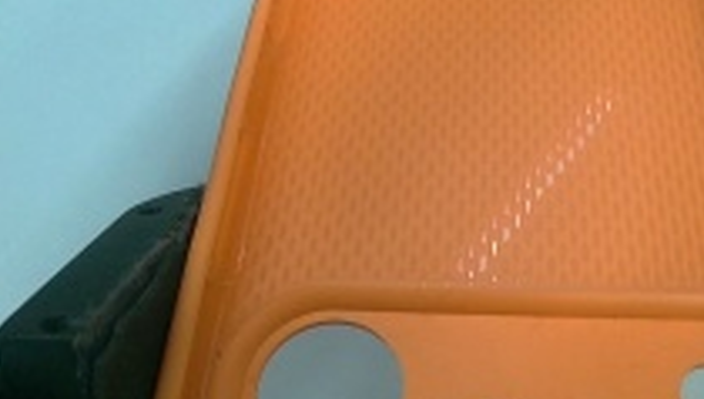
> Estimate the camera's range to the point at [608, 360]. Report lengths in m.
0.073
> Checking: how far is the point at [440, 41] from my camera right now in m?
0.097
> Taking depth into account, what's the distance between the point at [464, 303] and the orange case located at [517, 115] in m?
0.026
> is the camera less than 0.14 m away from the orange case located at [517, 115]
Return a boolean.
true
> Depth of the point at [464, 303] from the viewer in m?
0.078
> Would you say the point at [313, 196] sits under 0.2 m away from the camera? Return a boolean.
true
